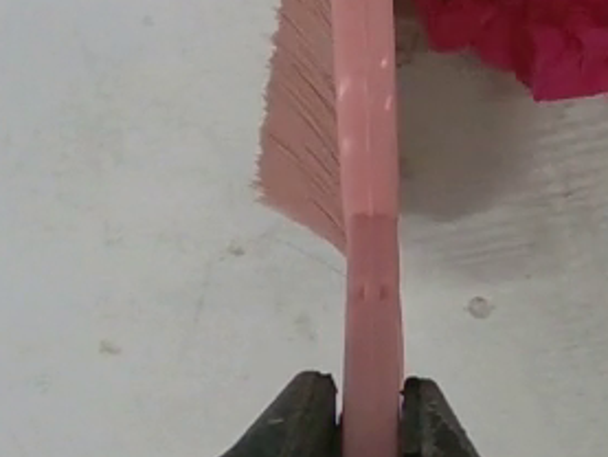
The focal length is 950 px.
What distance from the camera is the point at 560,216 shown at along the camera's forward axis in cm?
24.8

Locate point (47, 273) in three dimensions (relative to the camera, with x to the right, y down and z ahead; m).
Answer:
(-0.087, 0.016, 0.336)

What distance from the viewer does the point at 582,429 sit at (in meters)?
0.272

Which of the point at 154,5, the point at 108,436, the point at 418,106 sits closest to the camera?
the point at 418,106

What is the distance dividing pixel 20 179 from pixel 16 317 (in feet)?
0.188

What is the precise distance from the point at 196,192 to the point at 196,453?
10.4cm

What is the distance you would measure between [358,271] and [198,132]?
15.1 cm

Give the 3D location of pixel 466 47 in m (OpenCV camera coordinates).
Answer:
(0.041, -0.045, 0.237)

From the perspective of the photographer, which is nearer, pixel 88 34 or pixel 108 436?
pixel 88 34

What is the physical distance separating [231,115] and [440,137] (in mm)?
62

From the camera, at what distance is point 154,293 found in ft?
1.047

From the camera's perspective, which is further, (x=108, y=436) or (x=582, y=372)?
(x=108, y=436)

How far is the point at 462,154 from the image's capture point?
25.3 cm

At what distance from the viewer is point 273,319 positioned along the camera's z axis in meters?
0.303

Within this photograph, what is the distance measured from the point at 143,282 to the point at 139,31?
0.084m

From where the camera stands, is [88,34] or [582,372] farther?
[88,34]

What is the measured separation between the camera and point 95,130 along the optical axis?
0.301m

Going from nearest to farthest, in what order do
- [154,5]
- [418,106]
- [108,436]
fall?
1. [418,106]
2. [154,5]
3. [108,436]

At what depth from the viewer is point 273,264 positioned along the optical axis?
294 mm

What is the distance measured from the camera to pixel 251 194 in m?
0.286

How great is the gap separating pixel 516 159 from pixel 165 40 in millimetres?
105

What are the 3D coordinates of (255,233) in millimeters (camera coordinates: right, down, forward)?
(-14, 2, 292)

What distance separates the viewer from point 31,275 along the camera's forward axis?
13.35 inches
